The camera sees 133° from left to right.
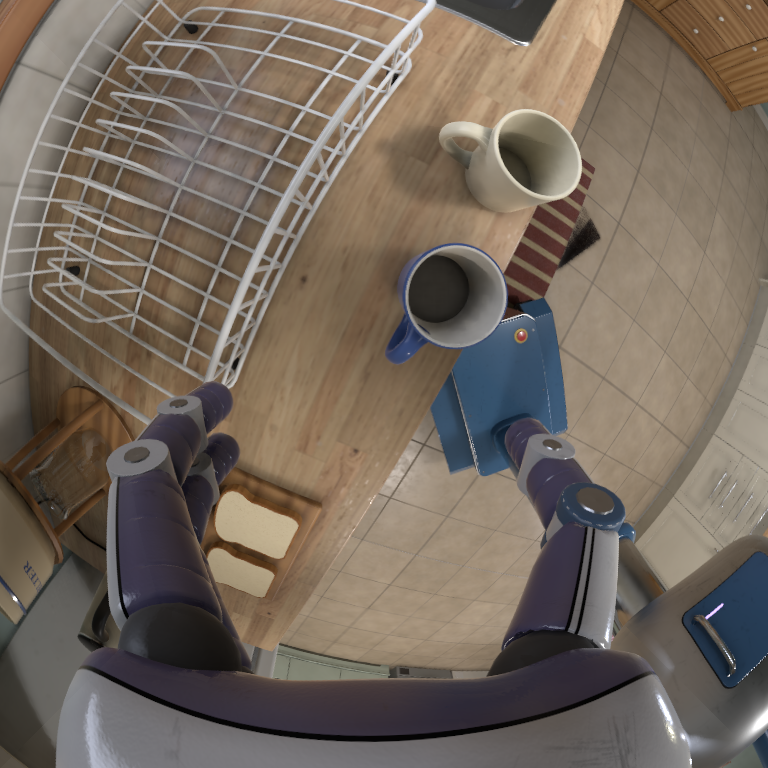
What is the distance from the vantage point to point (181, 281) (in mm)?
284

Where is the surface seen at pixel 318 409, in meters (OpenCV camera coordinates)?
(-0.073, 0.028, 0.361)

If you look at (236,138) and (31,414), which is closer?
(236,138)

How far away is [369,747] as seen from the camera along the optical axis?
0.051ft

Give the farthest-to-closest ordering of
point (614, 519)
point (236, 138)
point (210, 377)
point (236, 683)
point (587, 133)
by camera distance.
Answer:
1. point (587, 133)
2. point (236, 138)
3. point (210, 377)
4. point (614, 519)
5. point (236, 683)

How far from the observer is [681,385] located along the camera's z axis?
4.522ft

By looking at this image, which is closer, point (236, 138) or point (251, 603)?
point (236, 138)

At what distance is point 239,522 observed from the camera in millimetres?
386

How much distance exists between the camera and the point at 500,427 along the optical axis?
1.068 metres

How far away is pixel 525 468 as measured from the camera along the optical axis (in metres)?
0.107

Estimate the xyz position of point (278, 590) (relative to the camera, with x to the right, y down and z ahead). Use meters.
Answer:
(-0.178, 0.348, 0.461)

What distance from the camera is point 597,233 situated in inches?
43.81

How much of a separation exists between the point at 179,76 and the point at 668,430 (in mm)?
2430

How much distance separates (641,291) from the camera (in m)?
1.198

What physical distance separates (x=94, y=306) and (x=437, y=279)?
0.430 meters

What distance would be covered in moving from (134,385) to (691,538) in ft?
8.349

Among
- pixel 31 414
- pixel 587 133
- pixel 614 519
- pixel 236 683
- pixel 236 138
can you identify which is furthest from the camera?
pixel 587 133

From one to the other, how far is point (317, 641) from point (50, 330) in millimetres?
2790

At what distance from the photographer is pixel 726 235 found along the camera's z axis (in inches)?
41.65

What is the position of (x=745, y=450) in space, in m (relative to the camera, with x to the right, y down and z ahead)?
(2.139, 0.394, 1.070)

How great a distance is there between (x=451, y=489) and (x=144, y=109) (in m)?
1.664

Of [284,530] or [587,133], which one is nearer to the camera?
[284,530]

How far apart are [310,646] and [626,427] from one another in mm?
2835
